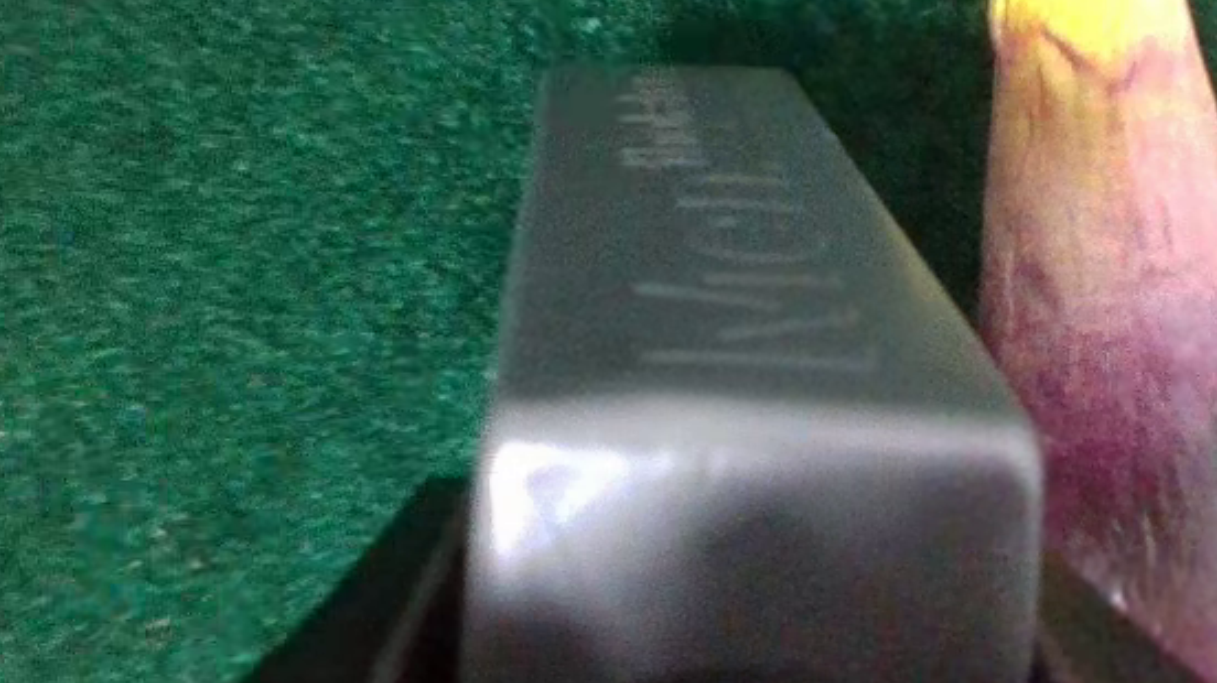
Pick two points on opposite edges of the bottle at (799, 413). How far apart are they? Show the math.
Physical size ~ 3.2 cm
Endpoints: (490, 413), (1021, 413)
Apparent size = 1021 - 490 = 531 px
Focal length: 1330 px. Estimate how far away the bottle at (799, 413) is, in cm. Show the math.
Distance from the camera = focal length * physical size / apparent size = 1330 * 3.2 / 531 = 8.0 cm
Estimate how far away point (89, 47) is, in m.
0.17
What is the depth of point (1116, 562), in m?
0.15
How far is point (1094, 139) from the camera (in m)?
0.15
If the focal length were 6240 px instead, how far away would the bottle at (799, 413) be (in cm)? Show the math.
Distance from the camera = focal length * physical size / apparent size = 6240 * 3.2 / 531 = 37.6 cm
